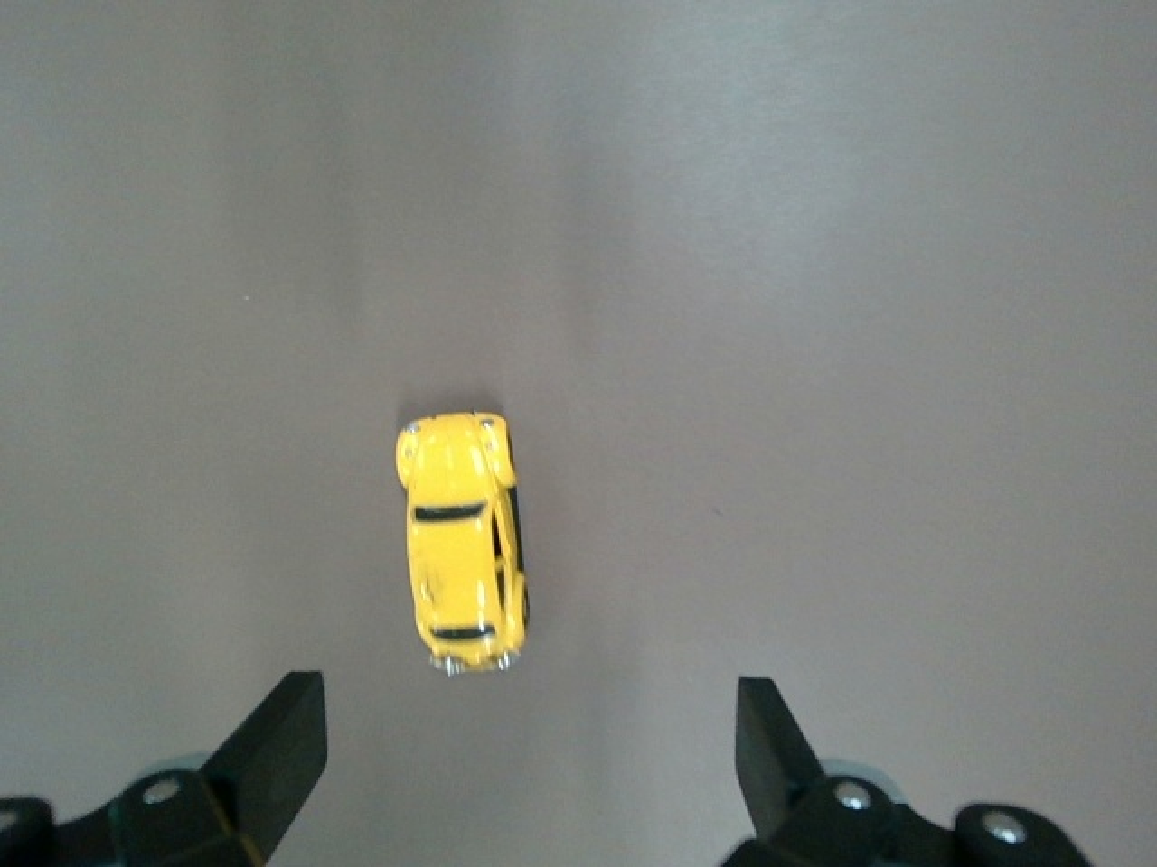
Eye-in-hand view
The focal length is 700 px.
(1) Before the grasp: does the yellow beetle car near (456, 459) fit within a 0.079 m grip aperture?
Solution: Yes.
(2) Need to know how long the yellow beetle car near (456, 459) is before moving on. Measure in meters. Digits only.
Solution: 0.105
